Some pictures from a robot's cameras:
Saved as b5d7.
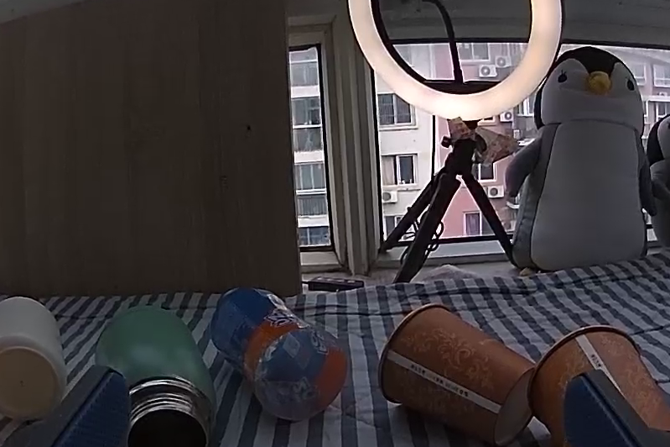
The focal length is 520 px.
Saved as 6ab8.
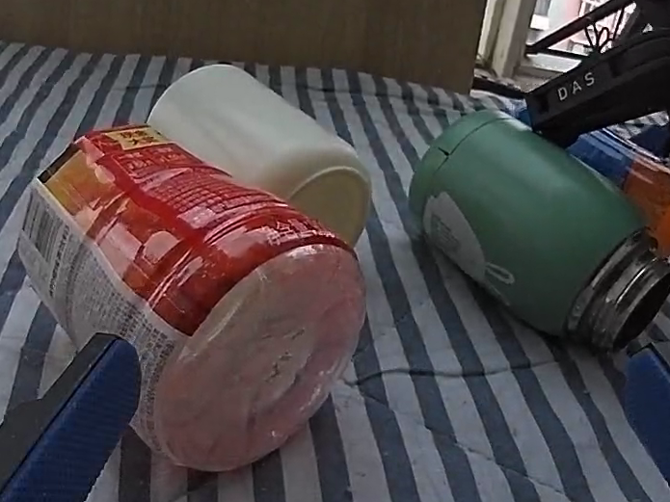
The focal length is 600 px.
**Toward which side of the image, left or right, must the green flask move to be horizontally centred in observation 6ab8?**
Left.

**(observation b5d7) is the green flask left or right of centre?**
Left.

